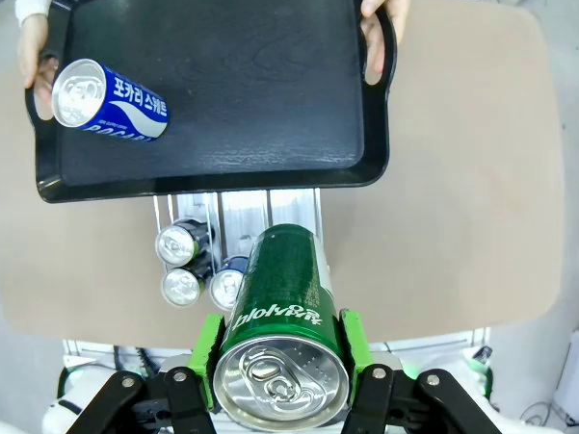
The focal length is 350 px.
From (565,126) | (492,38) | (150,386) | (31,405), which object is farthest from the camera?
(31,405)

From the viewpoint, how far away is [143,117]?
298 millimetres

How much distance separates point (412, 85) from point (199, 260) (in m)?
0.421

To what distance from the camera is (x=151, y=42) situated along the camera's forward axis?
0.345m

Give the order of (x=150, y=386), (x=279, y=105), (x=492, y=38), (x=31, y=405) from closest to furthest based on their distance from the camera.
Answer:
1. (x=150, y=386)
2. (x=279, y=105)
3. (x=492, y=38)
4. (x=31, y=405)

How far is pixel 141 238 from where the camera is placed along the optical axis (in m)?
0.553

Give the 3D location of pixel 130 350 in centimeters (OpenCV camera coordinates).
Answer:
(-37.0, 31.0, 71.9)

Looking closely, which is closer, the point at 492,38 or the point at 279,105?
the point at 279,105

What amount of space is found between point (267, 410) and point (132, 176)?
320 mm

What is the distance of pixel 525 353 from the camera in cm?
144.7

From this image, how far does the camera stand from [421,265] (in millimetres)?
537

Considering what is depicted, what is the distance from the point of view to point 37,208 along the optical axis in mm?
559

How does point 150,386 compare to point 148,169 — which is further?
point 148,169

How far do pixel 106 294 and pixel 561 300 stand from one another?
6.470 ft

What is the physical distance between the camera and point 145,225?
550 mm

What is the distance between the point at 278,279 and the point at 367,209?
0.395 metres

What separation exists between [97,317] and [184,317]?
182mm

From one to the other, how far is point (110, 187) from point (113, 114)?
13.2 centimetres

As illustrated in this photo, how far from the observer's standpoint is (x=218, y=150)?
35.7 cm

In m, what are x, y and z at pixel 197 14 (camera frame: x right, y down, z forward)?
(-0.103, -0.228, 0.341)

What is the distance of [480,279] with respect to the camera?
53.4cm

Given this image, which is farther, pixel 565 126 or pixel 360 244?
pixel 565 126

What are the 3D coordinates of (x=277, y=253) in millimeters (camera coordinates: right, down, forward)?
(-6, 20, 194)
